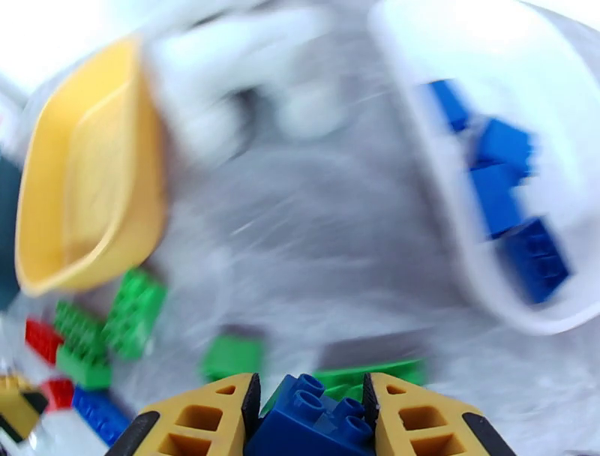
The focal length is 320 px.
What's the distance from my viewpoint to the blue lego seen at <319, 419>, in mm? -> Roughly 65 millimeters.
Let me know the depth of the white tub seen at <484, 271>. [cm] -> I'd estimate 14.4 centimeters.
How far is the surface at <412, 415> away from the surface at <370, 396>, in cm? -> Close to 1.3 centimeters.
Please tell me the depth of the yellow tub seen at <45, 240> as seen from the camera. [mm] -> Estimated at 221 millimeters.
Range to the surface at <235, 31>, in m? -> Roughly 0.141 meters from the viewpoint.
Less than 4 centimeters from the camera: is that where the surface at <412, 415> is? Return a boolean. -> False
